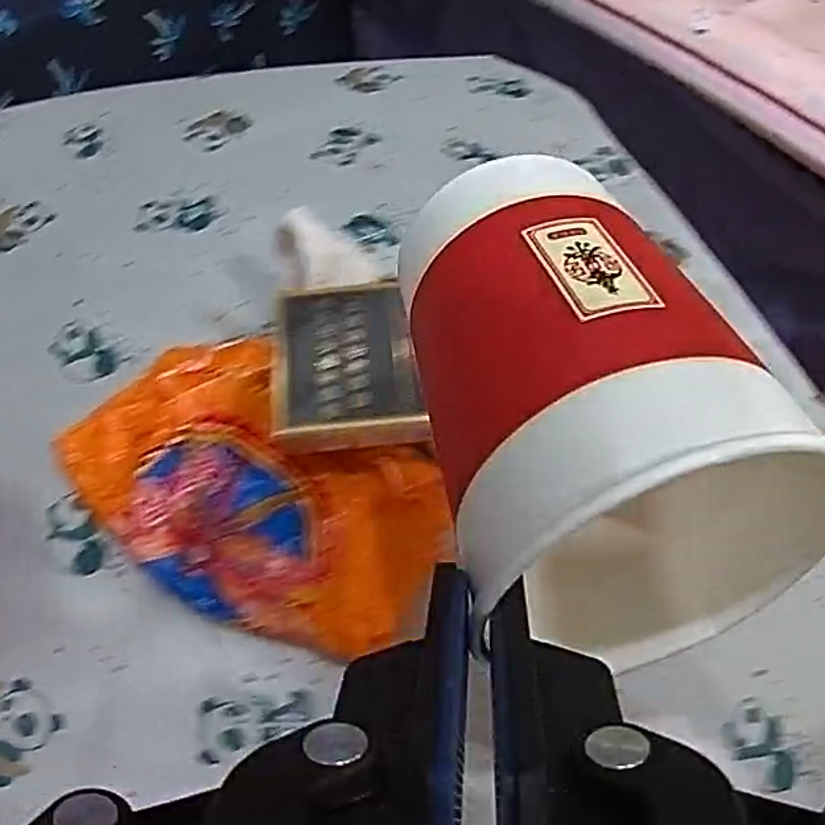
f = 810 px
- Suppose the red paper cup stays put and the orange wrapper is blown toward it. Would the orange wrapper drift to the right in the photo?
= yes
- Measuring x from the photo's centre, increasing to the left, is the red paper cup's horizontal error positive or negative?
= negative
